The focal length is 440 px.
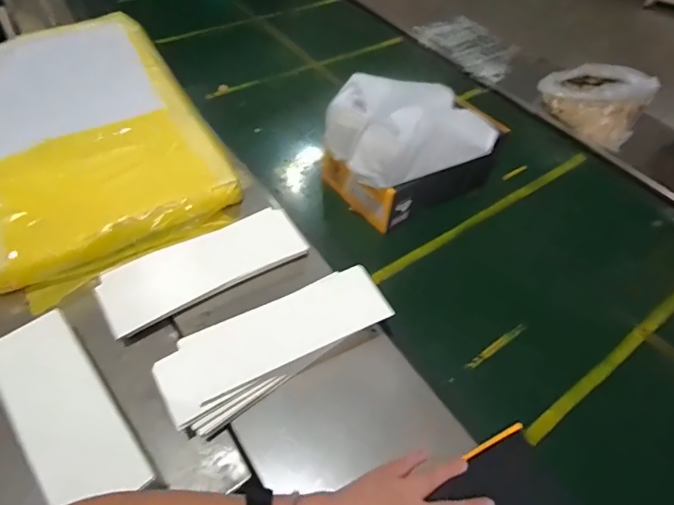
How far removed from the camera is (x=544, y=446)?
71.6 centimetres

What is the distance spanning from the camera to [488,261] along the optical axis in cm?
86.1

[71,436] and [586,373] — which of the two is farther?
[586,373]

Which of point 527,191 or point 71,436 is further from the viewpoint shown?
point 527,191

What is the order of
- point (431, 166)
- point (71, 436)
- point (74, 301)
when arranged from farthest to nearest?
point (431, 166)
point (74, 301)
point (71, 436)

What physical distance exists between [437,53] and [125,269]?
3.899ft

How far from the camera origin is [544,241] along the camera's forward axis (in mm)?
818

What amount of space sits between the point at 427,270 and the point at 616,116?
2.249ft

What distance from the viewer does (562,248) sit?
0.799 metres

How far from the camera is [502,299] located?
836 mm

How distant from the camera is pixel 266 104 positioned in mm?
1357

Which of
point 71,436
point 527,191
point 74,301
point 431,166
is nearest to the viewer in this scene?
point 71,436

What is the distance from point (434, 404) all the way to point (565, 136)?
3.224 feet

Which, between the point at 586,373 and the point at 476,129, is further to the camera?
the point at 476,129

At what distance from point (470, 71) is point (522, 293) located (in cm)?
78.3

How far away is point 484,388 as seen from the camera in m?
0.791

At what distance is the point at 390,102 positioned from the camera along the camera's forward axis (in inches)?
31.24

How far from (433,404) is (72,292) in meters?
0.615

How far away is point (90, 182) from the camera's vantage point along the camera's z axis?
0.868 meters

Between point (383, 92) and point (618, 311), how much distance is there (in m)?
0.563

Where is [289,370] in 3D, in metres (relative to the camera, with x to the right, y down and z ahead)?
(-0.069, 0.172, 0.649)

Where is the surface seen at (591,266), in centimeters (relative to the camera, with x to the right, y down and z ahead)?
(44.0, 2.4, 76.4)

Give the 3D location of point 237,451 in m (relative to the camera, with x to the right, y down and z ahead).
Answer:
(-0.138, 0.276, 0.622)
